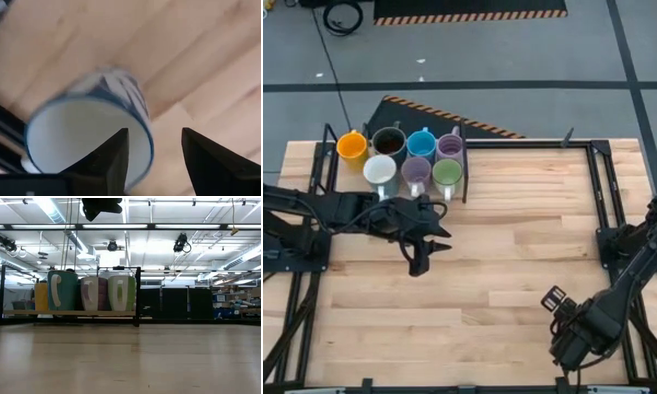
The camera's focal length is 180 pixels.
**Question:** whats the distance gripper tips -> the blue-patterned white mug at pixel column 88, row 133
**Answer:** 42 millimeters

